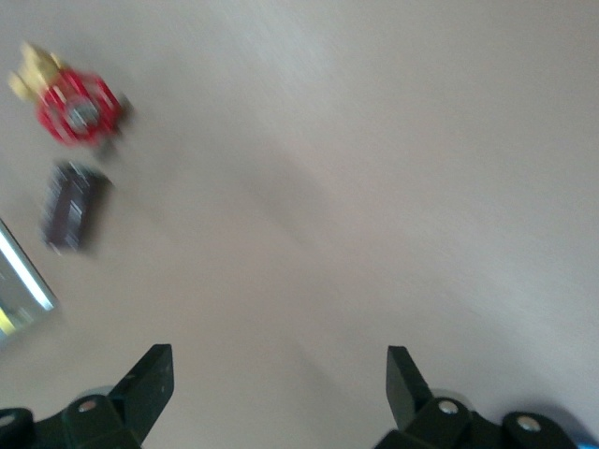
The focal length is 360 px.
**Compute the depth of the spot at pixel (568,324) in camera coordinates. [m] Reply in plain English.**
0.250 m, roughly.

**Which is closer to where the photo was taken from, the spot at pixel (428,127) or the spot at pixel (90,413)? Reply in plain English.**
The spot at pixel (90,413) is the nearer one.

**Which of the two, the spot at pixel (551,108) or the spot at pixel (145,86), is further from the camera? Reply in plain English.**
The spot at pixel (145,86) is further away.

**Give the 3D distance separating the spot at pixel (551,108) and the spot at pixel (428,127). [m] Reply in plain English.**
Straight line: 0.077 m.

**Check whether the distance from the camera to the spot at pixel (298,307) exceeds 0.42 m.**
no

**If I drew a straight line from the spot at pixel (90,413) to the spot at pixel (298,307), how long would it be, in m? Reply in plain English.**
About 0.185 m, straight-line.

